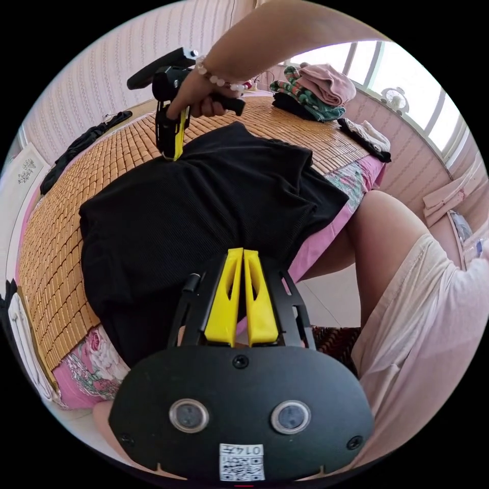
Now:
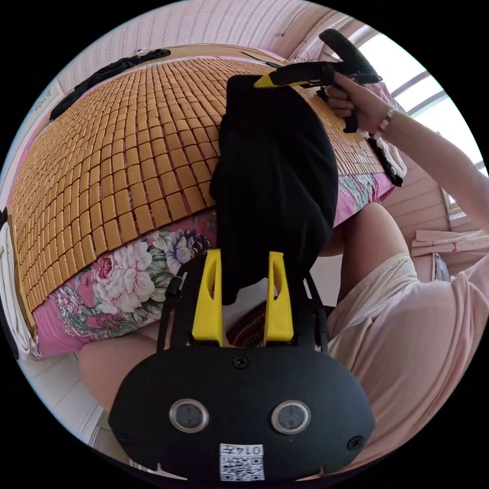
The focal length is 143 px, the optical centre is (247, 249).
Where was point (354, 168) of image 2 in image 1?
[334, 163]
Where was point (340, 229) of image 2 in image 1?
[344, 237]
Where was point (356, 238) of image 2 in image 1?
[363, 241]
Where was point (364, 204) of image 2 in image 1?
[360, 197]
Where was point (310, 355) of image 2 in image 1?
on the gripper
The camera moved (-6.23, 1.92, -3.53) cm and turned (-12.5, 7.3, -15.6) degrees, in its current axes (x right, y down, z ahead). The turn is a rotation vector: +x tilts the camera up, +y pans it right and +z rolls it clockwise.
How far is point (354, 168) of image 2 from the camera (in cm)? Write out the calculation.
In image 1: (334, 163)
Lens distortion: too large to triangulate
Depth ≈ 29.3 cm
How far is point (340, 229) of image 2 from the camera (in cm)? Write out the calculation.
In image 1: (344, 237)
Lens distortion: too large to triangulate
Depth ≈ 37.7 cm
